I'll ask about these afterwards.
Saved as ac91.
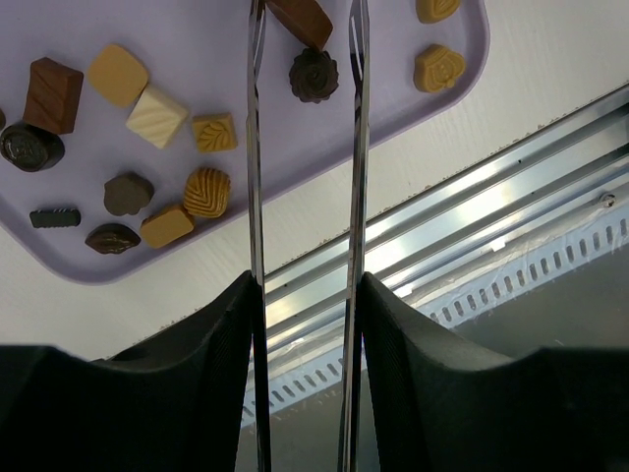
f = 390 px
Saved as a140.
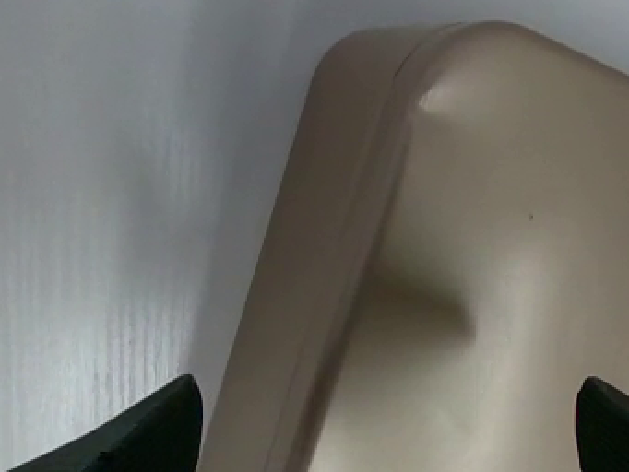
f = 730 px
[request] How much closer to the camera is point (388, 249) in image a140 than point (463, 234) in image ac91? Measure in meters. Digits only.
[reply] 0.142
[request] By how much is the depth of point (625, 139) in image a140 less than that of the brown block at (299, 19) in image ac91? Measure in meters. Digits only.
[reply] 0.033
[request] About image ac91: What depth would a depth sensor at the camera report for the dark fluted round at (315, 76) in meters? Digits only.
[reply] 0.210
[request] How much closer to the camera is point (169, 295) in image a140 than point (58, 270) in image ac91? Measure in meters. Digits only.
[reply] 0.046
